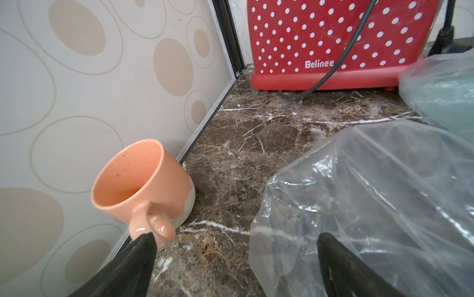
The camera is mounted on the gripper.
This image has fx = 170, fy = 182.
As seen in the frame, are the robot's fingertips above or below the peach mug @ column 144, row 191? below
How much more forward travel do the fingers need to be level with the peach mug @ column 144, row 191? 6.5cm
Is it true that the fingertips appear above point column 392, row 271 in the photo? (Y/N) Y
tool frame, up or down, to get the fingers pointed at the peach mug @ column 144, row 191 down
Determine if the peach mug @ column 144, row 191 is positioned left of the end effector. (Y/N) Y
